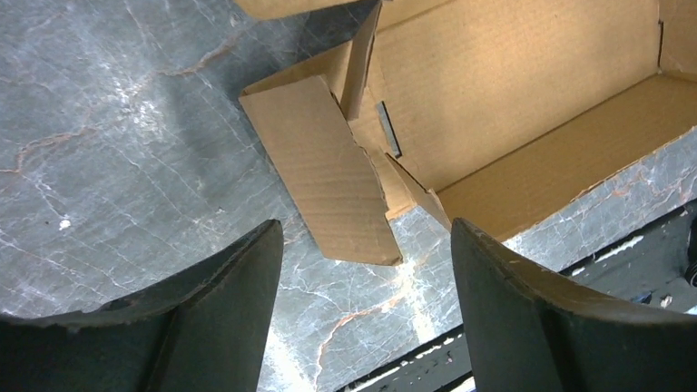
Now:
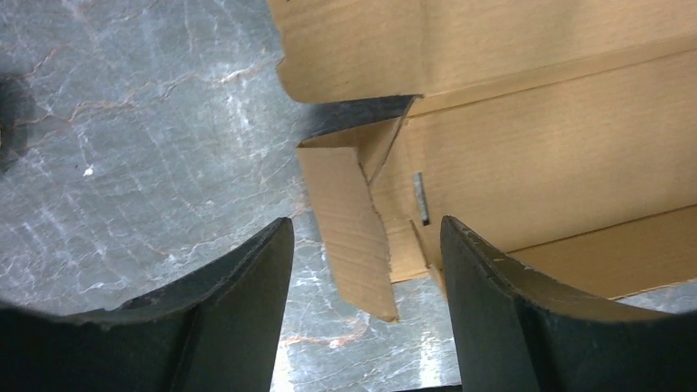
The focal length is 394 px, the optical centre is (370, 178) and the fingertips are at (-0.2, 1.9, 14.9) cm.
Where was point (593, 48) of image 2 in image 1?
out of view
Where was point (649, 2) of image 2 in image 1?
out of view
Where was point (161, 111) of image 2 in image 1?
[131, 125]
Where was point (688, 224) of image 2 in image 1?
[635, 103]
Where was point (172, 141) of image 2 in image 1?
[156, 156]
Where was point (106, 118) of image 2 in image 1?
[65, 154]
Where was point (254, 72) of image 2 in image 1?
[229, 48]
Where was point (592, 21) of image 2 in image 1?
out of view
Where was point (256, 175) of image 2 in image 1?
[263, 165]
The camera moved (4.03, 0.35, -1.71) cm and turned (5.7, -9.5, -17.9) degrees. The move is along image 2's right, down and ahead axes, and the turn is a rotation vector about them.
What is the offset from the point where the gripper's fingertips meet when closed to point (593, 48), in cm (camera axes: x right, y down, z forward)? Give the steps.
In image 1: out of view, so can't triangulate
Depth by eye ~ 13.6 cm
Right of the camera = (x - centre x) * depth / focal length = (593 - 370) * 13.6 / 394 = 7.7 cm
Down from the camera = (y - centre y) * depth / focal length = (48 - 178) * 13.6 / 394 = -4.5 cm
From the fingertips = (right, down, depth) - fingertips = (7.7, -4.5, 13.6) - (-0.2, 1.9, 14.9) = (7.9, -6.4, -1.3) cm
If I closed now, would that point be between the fingertips? no
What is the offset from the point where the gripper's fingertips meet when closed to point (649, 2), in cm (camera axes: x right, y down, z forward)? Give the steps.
In image 1: out of view, so can't triangulate
Depth by eye ~ 13.1 cm
Right of the camera = (x - centre x) * depth / focal length = (649 - 370) * 13.1 / 394 = 9.3 cm
Down from the camera = (y - centre y) * depth / focal length = (2 - 178) * 13.1 / 394 = -5.9 cm
From the fingertips = (right, down, depth) - fingertips = (9.3, -5.9, 13.1) - (-0.2, 1.9, 14.9) = (9.5, -7.8, -1.8) cm
If I closed now, would that point be between the fingertips? no
